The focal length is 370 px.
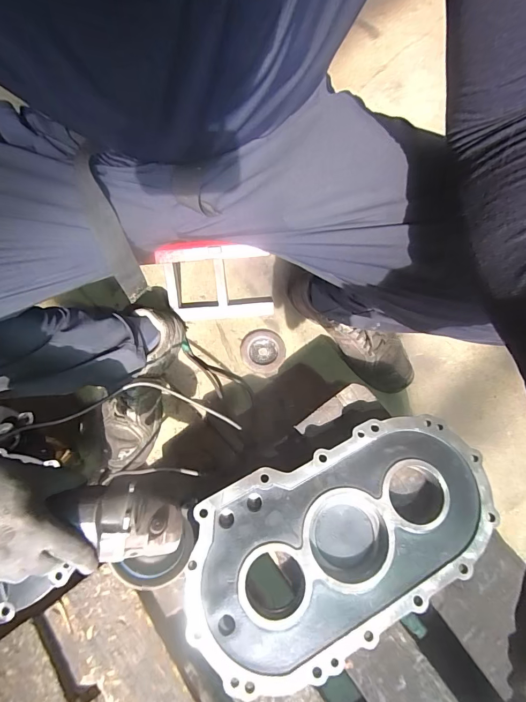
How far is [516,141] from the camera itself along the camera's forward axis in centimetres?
21.4

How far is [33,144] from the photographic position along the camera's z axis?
0.38m

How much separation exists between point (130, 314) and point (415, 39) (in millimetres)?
1078

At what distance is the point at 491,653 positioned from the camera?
446mm

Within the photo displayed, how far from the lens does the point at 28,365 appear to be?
0.48 metres

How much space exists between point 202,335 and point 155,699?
54.0 cm

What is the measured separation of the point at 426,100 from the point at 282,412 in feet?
2.94

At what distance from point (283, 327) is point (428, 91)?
0.77 m

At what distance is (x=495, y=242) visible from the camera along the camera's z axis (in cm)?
21.3

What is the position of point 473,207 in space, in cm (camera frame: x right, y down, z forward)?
(12.9, -8.8, 22.6)

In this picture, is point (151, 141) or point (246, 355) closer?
point (151, 141)

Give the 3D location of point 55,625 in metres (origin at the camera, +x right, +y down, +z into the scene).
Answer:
(-0.273, 0.360, 0.485)

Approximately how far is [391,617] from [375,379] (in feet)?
1.20

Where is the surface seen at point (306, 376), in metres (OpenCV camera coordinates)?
(0.084, 0.050, 0.722)

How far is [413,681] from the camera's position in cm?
44.6

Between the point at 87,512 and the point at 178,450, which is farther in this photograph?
the point at 178,450

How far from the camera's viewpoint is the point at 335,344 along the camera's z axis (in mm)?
731

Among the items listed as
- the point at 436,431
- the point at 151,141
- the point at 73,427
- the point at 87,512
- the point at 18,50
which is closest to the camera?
the point at 18,50

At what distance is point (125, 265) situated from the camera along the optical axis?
1.389ft

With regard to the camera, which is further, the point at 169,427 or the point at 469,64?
the point at 169,427

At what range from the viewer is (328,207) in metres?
0.33

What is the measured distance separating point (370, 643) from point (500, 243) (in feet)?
1.49

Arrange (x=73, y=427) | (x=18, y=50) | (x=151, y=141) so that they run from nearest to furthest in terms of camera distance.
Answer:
(x=18, y=50) < (x=151, y=141) < (x=73, y=427)
